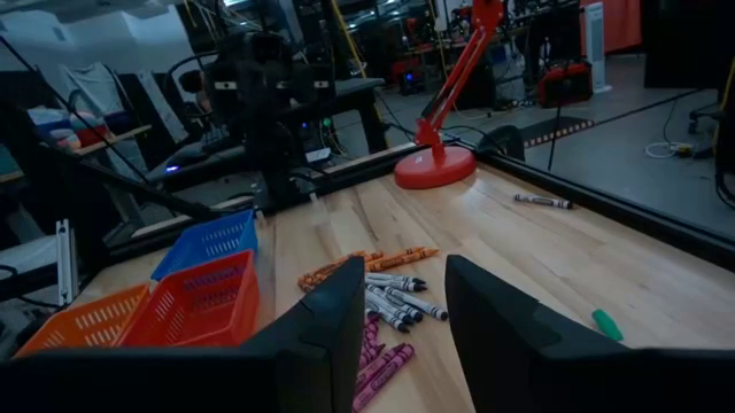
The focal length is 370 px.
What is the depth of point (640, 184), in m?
1.947
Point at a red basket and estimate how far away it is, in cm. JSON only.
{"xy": [198, 311], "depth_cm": 44.7}
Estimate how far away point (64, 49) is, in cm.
339.3
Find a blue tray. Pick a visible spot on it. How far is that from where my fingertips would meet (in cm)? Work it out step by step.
Where the fingertips would meet: at (409, 272), depth ≈ 10.9 cm
Blue tray: at (223, 236), depth ≈ 58.7 cm
Ahead = object depth − fingertip depth = 58.7 − 10.9 = 47.8 cm
Right of the fingertips ≈ -24.6 cm
Down from the fingertips ≈ 2.6 cm
Total distance = √(ahead² + right² + down²) = √(47.8² + (-24.6)² + 2.6²) = 53.8 cm
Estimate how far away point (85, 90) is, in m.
2.540
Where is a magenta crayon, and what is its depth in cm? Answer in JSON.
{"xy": [402, 357], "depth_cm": 30.3}
